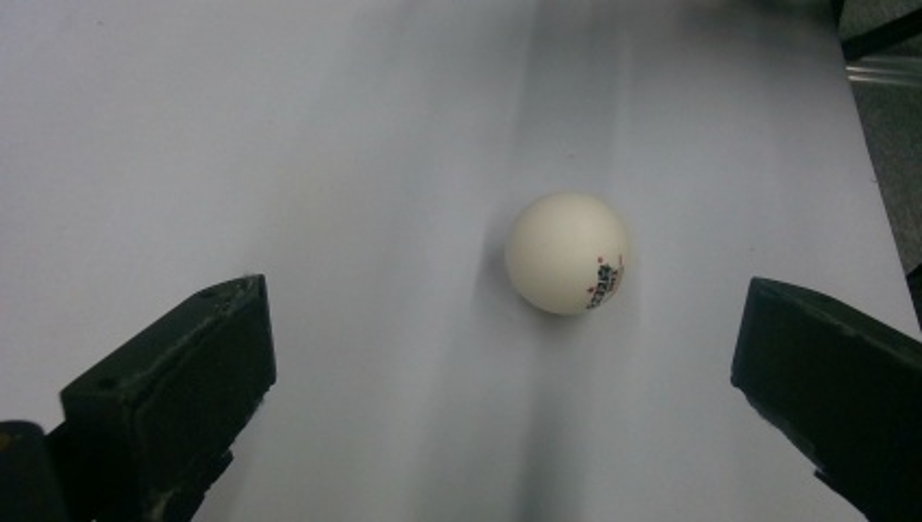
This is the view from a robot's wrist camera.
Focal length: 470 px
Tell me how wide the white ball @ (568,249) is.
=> approximately 36 mm
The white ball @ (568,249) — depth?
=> approximately 139 mm
